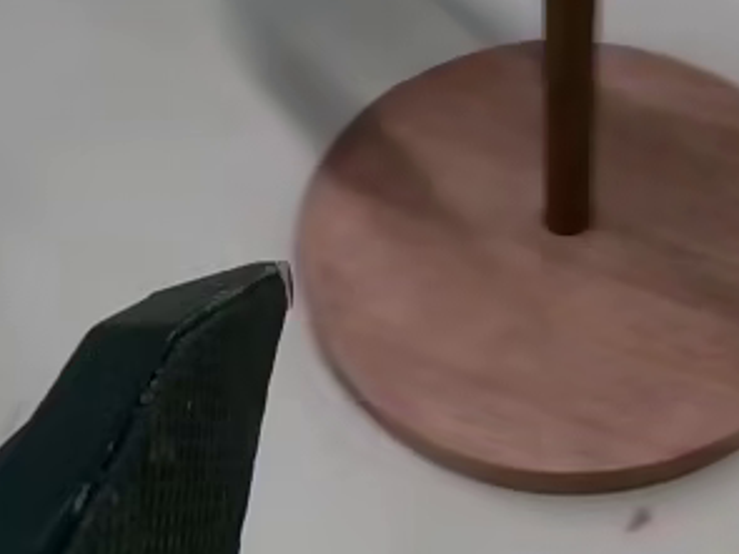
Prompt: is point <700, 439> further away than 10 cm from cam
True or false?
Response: true

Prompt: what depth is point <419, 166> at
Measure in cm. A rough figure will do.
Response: 27 cm from the camera.

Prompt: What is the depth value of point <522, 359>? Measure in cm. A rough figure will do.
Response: 23 cm or so.

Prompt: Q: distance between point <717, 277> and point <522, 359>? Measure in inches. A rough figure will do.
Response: approx 2 in

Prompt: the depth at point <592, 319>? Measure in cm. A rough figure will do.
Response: 23 cm from the camera.

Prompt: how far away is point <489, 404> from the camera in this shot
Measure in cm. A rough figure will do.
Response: Close to 22 cm.

